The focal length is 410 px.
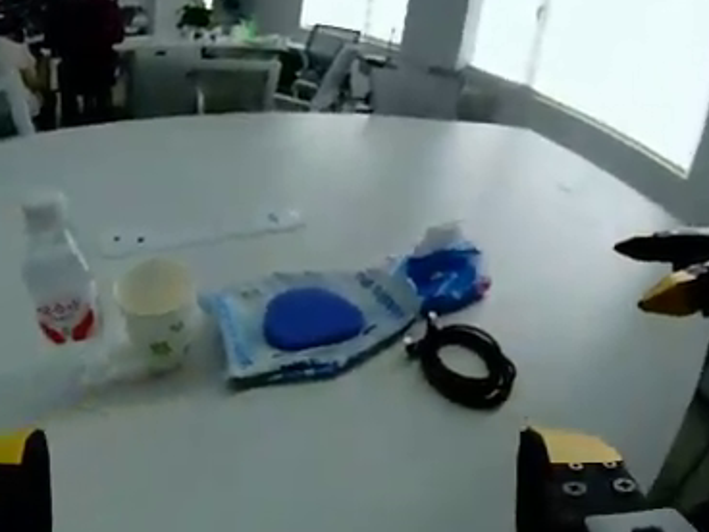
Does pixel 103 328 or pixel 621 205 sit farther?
pixel 621 205

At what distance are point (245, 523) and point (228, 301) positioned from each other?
22.1 cm

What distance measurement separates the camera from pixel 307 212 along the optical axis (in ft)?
1.922

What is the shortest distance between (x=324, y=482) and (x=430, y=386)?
14.0 cm

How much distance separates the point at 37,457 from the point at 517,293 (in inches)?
20.49

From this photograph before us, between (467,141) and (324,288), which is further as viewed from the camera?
(467,141)

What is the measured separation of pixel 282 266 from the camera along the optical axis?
18.79 inches

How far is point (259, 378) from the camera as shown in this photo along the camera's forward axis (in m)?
0.349

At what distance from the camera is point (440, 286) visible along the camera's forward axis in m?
0.464

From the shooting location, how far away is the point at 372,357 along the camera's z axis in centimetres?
39.1

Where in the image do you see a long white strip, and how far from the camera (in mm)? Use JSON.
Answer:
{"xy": [199, 230], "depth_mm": 511}

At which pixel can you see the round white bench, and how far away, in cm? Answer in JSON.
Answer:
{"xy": [284, 484], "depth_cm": 27.4}

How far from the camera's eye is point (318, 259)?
0.500 metres

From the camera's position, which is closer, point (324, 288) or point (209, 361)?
point (209, 361)

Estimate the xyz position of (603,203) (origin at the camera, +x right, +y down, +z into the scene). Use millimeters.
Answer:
(611, -139, 851)

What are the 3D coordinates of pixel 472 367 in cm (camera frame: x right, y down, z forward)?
(12.2, 10.3, 39.7)

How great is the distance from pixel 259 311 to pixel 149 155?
483 mm

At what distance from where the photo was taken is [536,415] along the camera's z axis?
354 millimetres

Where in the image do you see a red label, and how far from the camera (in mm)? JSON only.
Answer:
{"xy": [66, 322], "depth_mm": 265}

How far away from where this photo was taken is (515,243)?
606 millimetres

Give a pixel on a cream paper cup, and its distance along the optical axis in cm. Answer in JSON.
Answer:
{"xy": [157, 313], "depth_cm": 30.5}
